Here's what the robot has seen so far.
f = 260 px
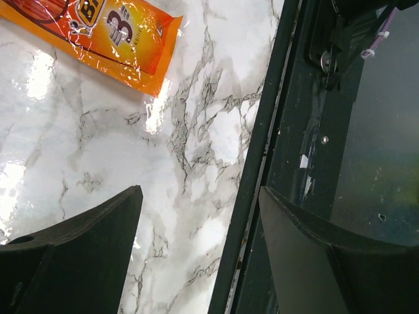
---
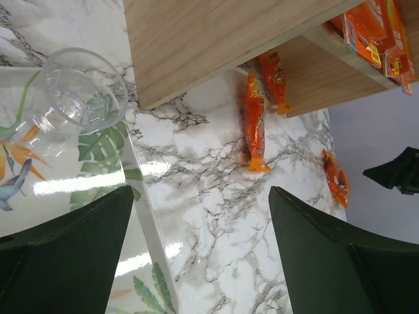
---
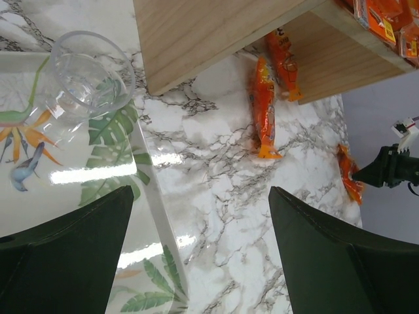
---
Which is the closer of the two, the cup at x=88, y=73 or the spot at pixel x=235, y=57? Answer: cup at x=88, y=73
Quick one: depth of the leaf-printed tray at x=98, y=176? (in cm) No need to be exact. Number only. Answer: 26
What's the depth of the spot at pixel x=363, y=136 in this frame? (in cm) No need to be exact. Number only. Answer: 78
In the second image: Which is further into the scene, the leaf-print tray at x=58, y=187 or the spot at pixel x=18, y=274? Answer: leaf-print tray at x=58, y=187
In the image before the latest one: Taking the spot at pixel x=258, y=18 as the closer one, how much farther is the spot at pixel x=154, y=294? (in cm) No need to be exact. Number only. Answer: 9
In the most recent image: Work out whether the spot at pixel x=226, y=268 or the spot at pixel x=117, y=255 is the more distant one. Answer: spot at pixel x=226, y=268
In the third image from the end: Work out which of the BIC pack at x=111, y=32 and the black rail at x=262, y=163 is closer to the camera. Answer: BIC pack
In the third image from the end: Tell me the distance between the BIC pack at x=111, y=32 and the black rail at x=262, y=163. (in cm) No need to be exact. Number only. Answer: 20
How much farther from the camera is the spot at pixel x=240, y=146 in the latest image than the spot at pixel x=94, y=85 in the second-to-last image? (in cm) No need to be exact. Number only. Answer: 17
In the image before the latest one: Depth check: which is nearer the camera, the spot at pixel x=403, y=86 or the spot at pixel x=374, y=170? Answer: spot at pixel x=403, y=86
